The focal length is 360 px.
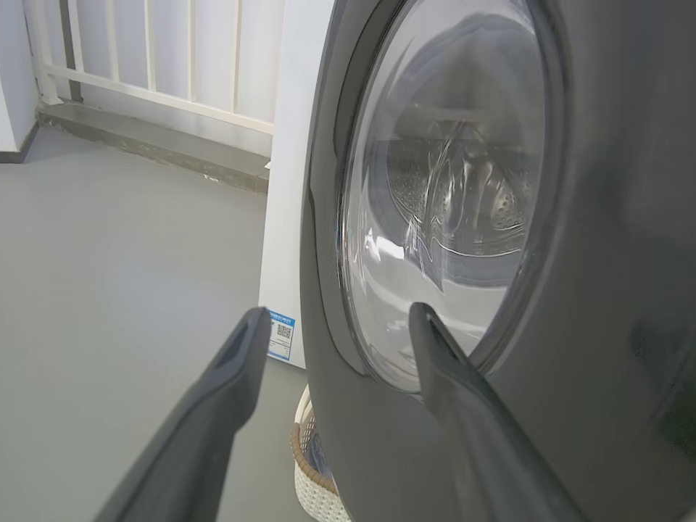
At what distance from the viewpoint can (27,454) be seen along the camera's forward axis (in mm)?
453

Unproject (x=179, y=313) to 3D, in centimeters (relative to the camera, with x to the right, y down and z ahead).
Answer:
(-34.5, 10.9, 73.1)

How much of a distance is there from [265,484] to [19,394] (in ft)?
1.280

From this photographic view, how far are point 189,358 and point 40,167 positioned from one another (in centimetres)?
101.0

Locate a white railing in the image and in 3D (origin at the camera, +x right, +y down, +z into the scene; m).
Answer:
[191,66], at (-0.573, -0.711, 1.281)

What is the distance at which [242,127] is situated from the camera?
1.440 meters

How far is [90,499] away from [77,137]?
4.898 ft

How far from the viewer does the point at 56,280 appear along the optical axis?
729 millimetres

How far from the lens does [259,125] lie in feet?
4.310

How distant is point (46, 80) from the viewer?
4.576ft

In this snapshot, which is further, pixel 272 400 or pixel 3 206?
pixel 3 206

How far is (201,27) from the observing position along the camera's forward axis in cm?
121.2

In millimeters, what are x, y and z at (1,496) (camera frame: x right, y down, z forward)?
(-414, 283, 408)

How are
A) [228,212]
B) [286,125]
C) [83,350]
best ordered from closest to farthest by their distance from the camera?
[286,125] → [83,350] → [228,212]

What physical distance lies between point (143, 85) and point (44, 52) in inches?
16.91

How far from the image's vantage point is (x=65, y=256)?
798 mm

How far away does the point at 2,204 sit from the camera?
92.4cm

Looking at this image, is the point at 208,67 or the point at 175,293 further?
the point at 208,67
